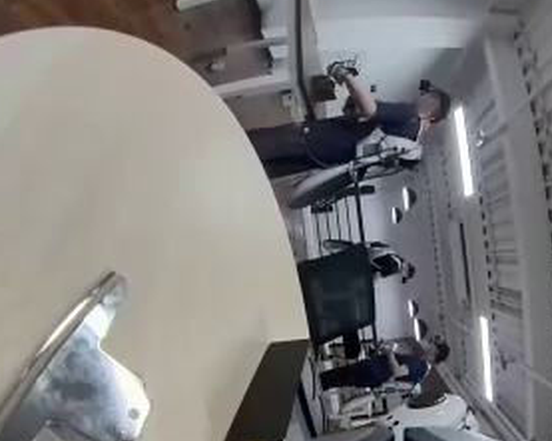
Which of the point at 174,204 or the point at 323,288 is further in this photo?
the point at 323,288

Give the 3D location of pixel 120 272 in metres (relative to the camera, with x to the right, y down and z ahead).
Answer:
(-0.137, 0.040, 0.268)

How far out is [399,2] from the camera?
2.63 meters

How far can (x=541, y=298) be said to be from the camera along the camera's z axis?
204.2 centimetres

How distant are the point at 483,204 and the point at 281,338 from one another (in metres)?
3.52

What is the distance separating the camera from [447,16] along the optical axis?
2470 mm

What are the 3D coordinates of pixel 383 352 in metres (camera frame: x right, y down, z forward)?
(0.916, 1.185, 2.407)

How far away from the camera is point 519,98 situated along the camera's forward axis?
2.35 m

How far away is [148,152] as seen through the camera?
32.8 centimetres

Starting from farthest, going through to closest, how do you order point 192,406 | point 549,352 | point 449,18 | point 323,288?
point 449,18 > point 549,352 > point 323,288 > point 192,406

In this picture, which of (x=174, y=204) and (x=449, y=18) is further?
(x=449, y=18)

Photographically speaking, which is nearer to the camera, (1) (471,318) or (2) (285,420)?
(2) (285,420)

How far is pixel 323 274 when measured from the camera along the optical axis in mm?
1368

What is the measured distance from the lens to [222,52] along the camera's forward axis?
2384mm

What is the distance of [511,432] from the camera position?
2.16 meters

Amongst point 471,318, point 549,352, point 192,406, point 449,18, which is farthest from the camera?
point 471,318

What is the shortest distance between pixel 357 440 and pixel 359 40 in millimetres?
3665

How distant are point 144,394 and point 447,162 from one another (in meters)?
3.97

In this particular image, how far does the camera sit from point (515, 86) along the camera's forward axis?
2.37 metres

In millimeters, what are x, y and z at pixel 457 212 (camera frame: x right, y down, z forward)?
(2214, -169, 3302)

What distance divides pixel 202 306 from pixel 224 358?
0.270 feet

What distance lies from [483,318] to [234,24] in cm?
413.9

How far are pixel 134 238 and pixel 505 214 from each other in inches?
140.07
